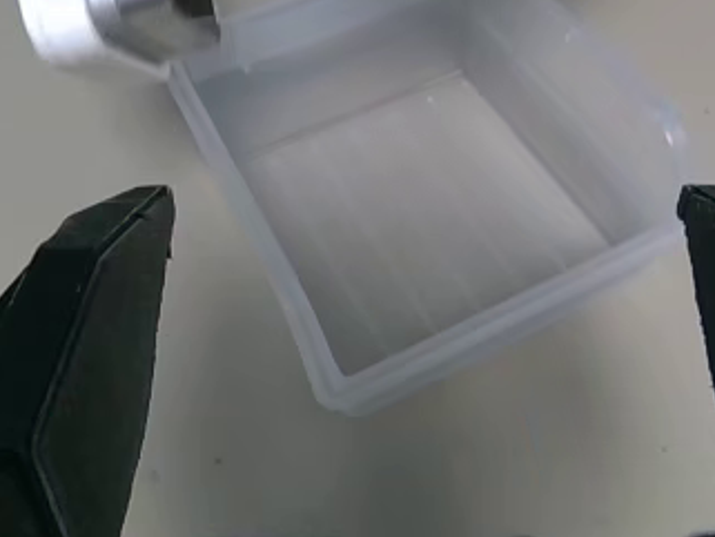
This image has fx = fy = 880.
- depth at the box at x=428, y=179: 26.1 centimetres
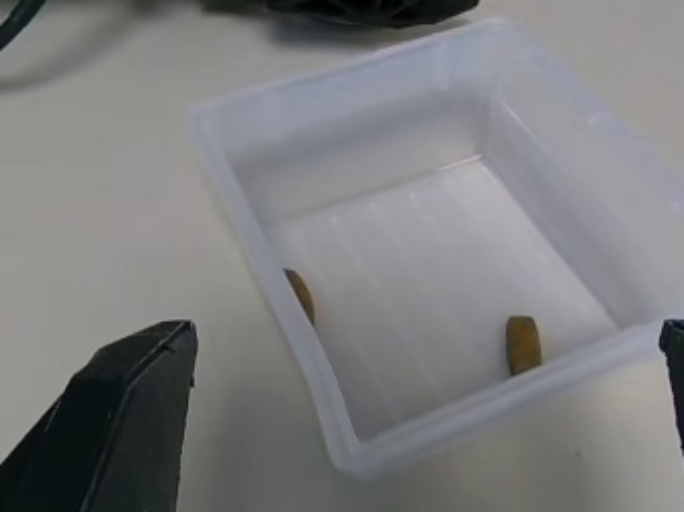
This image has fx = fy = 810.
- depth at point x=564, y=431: 21.3 centimetres
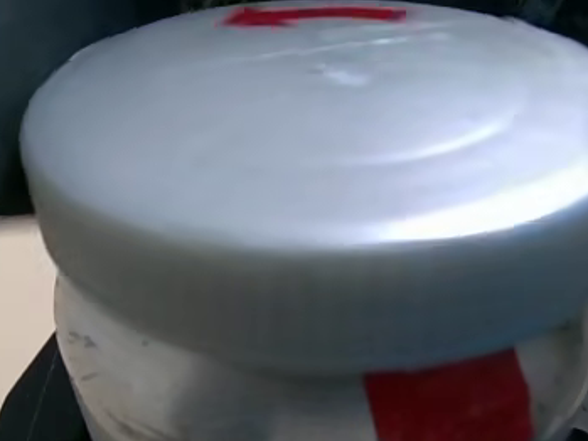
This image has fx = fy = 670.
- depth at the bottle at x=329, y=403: 5.9 centimetres
